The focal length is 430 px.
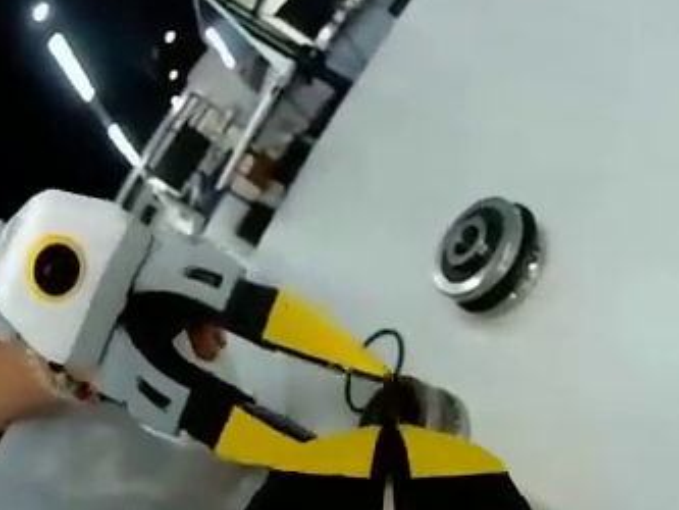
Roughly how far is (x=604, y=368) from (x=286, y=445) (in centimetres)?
10.3

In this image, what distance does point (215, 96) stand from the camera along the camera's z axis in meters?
4.793

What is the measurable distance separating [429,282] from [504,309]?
0.058 metres

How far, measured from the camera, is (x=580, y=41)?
0.585 feet

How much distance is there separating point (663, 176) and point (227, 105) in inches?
203.96

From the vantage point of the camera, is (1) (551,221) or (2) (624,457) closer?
(2) (624,457)

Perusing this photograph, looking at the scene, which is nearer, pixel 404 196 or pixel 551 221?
pixel 551 221

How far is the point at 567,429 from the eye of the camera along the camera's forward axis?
0.101 metres

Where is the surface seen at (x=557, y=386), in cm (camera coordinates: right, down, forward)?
(6.3, 4.0, 11.1)

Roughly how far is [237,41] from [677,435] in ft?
2.804

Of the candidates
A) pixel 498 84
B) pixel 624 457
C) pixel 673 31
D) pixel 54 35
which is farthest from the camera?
pixel 54 35

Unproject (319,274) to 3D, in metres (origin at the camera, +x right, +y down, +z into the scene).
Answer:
(-0.016, 0.016, 0.345)

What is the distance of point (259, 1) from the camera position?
4316mm

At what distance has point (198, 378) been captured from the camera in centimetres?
16.3

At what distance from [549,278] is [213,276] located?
5.11 inches

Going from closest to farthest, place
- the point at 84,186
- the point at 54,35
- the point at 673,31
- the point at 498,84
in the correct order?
1. the point at 673,31
2. the point at 498,84
3. the point at 54,35
4. the point at 84,186

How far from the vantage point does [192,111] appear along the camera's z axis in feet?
15.826

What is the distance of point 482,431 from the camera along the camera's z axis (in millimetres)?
128

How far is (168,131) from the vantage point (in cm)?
498.6

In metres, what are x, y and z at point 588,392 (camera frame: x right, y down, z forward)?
(0.067, 0.040, 0.101)

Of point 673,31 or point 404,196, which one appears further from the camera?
point 404,196

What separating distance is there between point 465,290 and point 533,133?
3.65 inches

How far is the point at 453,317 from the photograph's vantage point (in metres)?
0.171
